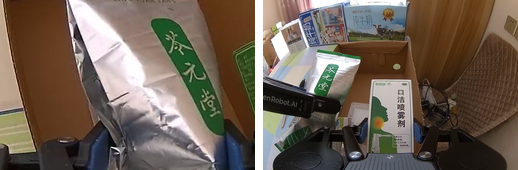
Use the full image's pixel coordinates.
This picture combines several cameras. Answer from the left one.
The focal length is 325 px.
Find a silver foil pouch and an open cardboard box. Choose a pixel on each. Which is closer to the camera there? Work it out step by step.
Silver foil pouch: pixel (147, 74), depth ~ 12.4 cm
Open cardboard box: pixel (34, 5), depth ~ 35.1 cm
Compare the depths: 12.4 < 35.1
Answer: silver foil pouch
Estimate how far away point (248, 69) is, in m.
0.201
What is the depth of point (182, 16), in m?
0.155
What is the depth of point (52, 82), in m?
0.315
